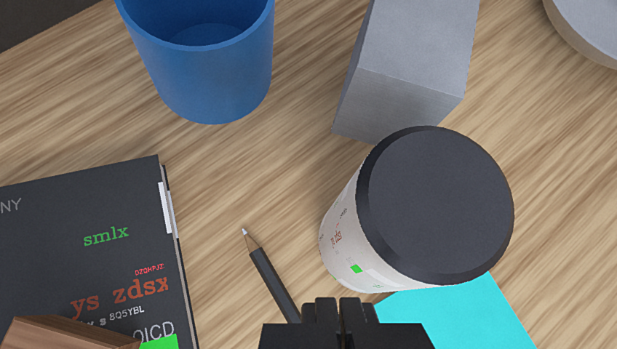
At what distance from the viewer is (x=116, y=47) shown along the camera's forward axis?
30.2 centimetres

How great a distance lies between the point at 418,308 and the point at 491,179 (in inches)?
5.08

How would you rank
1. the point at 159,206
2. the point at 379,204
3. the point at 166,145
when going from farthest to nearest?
1. the point at 166,145
2. the point at 159,206
3. the point at 379,204

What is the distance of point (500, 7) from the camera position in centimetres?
35.2

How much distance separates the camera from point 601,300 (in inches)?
11.21

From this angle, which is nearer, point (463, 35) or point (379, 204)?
point (379, 204)

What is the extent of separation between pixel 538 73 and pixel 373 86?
0.187 meters

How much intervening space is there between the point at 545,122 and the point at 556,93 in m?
0.030

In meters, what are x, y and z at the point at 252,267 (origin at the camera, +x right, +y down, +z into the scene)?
(-0.036, 0.059, 0.266)

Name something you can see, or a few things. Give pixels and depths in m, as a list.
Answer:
- pencil [272, 281]: 0.256 m
- mug [208, 70]: 0.225 m
- bowl [591, 23]: 0.352 m
- can [418, 214]: 0.160 m
- block [406, 67]: 0.220 m
- book [97, 253]: 0.238 m

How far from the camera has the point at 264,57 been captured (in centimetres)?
25.2

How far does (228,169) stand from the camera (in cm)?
28.4

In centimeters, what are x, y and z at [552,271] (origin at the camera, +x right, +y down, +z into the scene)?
(16.9, 6.7, 28.7)

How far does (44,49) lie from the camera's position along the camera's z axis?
11.62 inches

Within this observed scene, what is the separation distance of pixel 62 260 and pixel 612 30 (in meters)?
0.448

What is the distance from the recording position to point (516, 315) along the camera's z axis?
0.903 ft

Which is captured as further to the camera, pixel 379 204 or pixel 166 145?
pixel 166 145

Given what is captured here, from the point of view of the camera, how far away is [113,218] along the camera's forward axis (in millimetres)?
245
